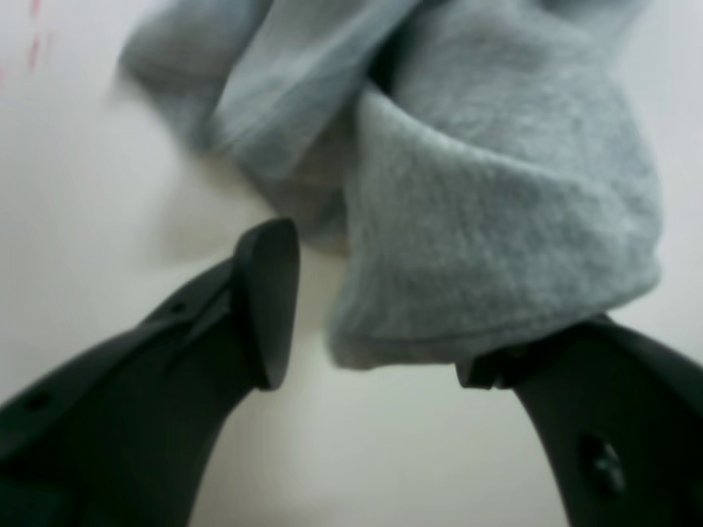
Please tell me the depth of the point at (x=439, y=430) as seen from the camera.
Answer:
About 18.9 centimeters
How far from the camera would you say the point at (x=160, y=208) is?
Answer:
About 22.3 centimeters
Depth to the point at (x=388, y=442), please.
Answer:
About 19.6 centimeters
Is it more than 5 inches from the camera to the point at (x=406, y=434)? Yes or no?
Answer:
Yes
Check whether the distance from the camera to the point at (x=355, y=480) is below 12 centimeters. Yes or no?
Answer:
No
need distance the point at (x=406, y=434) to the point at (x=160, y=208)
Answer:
About 17.5 centimeters
